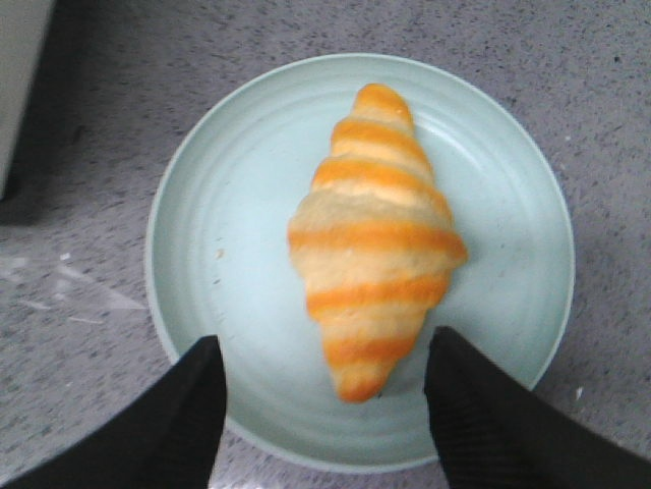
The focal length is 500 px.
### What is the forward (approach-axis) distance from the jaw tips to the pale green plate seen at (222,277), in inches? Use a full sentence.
In the gripper's forward direction, the gap from the tips to the pale green plate seen at (222,277) measures 5.3 in.

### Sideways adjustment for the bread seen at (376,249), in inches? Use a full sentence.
The horizontal offset in the image from the tool tip to the bread seen at (376,249) is 0.8 in to the right.

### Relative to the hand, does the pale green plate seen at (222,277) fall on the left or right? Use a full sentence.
Aligning the TCP with the pale green plate seen at (222,277) requires a shift to the left.

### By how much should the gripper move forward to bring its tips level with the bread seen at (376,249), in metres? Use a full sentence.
The forward offset of the bread seen at (376,249) from the gripper's fingertips along the approach axis is 0.102 m.

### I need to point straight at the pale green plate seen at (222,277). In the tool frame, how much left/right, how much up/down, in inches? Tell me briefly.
Shift 2.1 in to the left and 1.6 in down.

